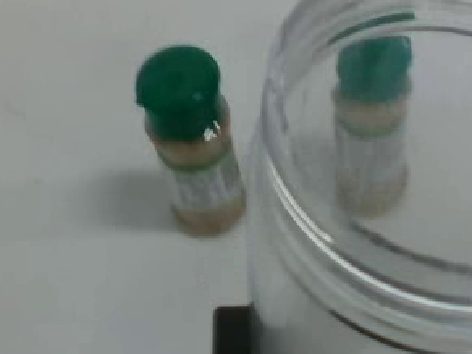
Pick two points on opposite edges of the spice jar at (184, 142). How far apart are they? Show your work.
Physical size ~ 3.3 cm
Opposite edges: (156, 149), (228, 132)
Size in pixels = sqrt((228 - 156)**2 + (149 - 132)**2) = 74 px
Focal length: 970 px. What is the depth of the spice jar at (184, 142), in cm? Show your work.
Depth = focal length * physical size / size in pixels = 970 * 3.3 / 74 = 43.3 cm
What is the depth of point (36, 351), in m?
0.462
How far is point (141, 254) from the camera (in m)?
0.483
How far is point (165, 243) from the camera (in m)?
0.485
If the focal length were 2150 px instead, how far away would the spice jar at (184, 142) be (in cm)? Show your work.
Depth = focal length * physical size / size in pixels = 2150 * 3.3 / 74 = 95.9 cm
